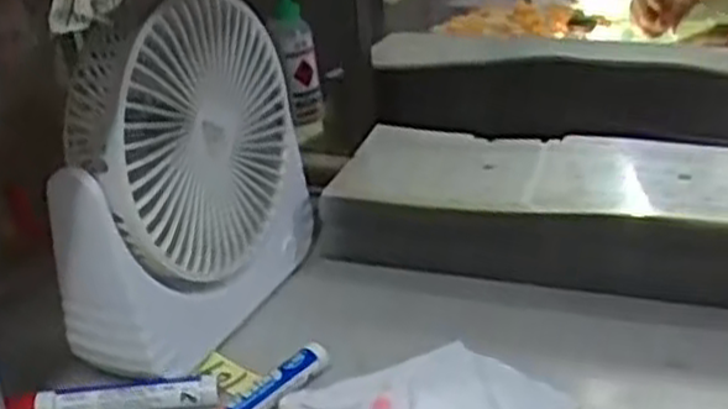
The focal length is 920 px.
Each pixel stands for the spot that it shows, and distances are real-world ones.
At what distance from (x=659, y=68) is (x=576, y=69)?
65mm

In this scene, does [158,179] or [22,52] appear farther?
[158,179]

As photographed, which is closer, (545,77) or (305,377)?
(305,377)

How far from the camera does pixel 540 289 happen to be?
1.965 feet

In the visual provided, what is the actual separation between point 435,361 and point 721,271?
0.183 metres

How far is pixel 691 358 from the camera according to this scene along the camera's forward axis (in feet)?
1.720

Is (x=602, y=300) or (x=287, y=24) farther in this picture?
(x=287, y=24)

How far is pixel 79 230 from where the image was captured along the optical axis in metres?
0.480

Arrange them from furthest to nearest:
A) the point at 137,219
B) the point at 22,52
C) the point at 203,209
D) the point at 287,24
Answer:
the point at 287,24 > the point at 203,209 > the point at 137,219 > the point at 22,52

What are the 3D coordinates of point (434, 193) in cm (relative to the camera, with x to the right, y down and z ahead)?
(4.6, -0.7, 61.0)

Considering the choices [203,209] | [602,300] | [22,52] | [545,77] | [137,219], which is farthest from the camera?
[545,77]

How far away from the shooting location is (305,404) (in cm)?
48.9

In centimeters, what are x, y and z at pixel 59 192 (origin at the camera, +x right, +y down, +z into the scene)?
(-15.7, -0.6, 47.4)

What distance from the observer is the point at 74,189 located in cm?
46.8

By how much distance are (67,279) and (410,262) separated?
241 mm

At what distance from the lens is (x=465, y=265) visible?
24.58 inches

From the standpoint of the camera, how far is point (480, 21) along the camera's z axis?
4.464 ft

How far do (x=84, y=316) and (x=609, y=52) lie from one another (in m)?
0.504

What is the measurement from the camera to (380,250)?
2.114ft

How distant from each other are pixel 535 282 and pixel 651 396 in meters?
0.130

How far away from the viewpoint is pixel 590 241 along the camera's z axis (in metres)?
0.571

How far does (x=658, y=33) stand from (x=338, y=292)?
37.65 inches

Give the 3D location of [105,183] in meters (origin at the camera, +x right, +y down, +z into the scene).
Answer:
(-0.133, -0.011, 0.473)
